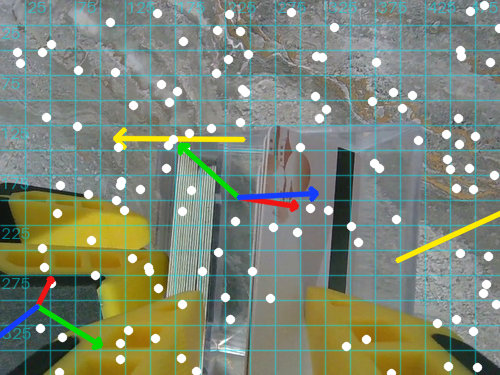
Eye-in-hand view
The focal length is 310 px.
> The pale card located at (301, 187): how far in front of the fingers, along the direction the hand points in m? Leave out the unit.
0.020
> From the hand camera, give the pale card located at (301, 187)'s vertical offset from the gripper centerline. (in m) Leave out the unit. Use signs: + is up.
0.030
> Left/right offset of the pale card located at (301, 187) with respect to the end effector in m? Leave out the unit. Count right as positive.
0.015
